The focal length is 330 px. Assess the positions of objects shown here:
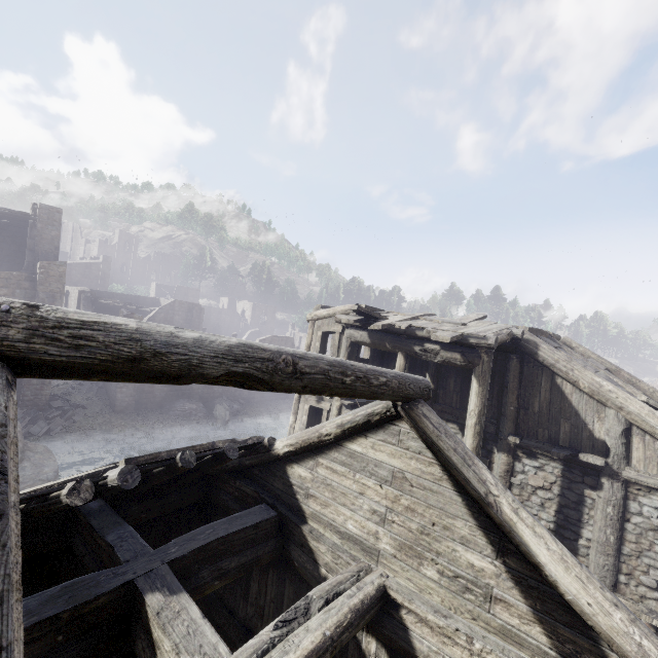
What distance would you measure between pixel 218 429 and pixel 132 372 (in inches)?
1020

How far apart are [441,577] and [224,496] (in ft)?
15.1

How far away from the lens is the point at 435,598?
4.31 metres

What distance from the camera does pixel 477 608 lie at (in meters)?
4.02

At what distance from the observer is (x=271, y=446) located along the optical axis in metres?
6.33

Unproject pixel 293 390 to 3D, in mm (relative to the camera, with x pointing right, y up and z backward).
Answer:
(-348, -600, -3227)

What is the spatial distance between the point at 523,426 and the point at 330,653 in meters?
8.02

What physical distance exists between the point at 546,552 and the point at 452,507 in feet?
3.52

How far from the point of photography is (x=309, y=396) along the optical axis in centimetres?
1259

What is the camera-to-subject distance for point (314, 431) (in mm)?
5820

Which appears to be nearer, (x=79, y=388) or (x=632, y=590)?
(x=632, y=590)

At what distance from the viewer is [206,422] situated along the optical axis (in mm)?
26344

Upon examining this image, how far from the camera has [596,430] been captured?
8.26 m

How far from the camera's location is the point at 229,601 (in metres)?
7.01

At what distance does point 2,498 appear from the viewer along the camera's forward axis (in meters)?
1.27

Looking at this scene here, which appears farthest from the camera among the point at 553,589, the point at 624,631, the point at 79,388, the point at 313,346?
the point at 79,388

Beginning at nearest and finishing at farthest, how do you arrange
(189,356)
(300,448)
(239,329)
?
1. (189,356)
2. (300,448)
3. (239,329)

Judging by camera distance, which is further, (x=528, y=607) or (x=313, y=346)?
(x=313, y=346)

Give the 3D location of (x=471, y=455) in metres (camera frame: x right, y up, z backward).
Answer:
(1.90, -1.70, -4.40)

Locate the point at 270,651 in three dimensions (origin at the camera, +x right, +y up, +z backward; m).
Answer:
(-0.60, -3.31, -3.38)

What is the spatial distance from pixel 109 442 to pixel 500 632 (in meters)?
23.1

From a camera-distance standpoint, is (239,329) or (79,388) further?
(239,329)

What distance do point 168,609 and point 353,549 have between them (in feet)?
8.67
